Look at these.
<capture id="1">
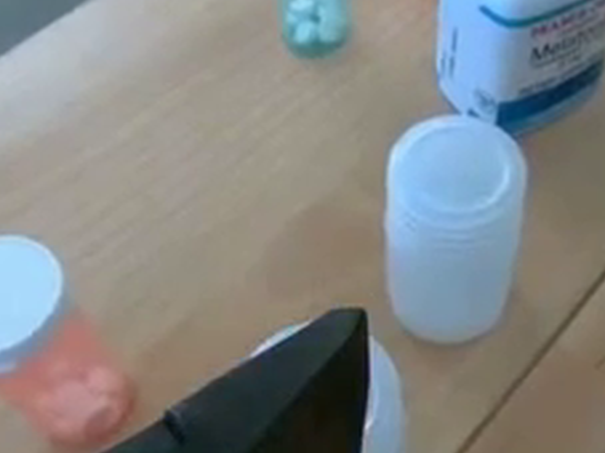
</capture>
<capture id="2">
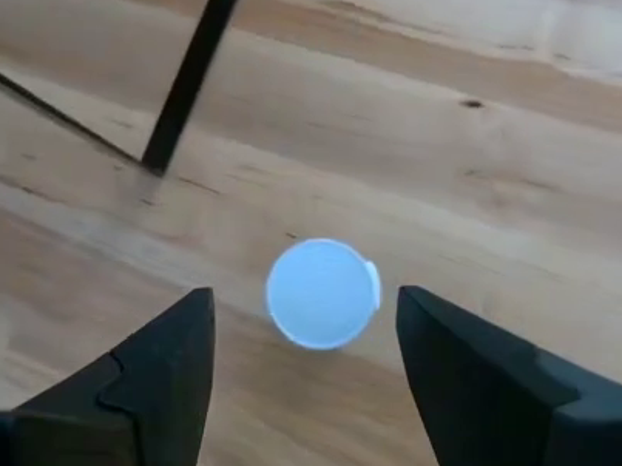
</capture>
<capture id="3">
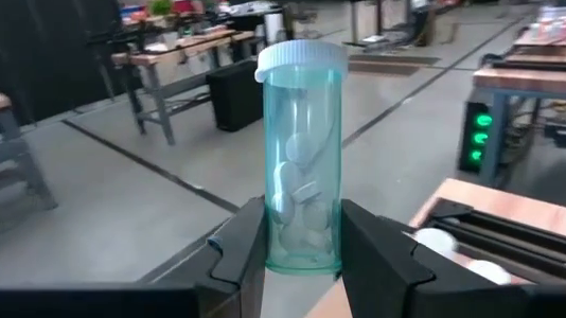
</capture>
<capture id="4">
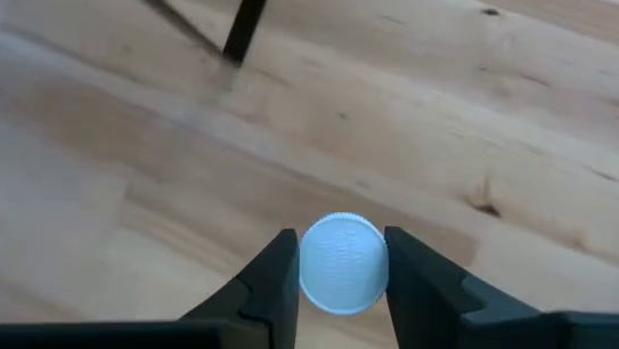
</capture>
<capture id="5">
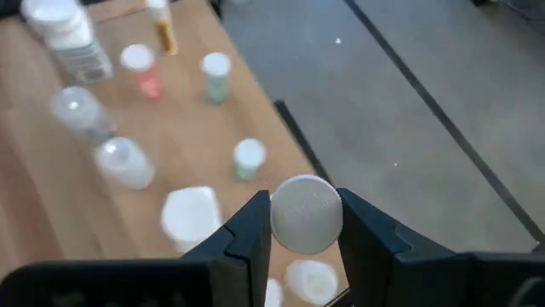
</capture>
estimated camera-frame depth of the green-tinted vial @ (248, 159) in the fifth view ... 24.0 cm
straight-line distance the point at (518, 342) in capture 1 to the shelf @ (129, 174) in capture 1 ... 12.7 cm
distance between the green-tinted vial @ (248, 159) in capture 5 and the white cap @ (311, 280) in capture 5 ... 11.1 cm
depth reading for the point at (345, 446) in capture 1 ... 9.5 cm
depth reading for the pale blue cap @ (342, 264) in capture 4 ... 9.8 cm
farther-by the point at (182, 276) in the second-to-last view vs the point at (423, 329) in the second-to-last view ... 11.2 cm
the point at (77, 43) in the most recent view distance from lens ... 25.0 cm
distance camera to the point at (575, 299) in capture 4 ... 16.8 cm
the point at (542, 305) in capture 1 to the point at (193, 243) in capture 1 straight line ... 10.2 cm
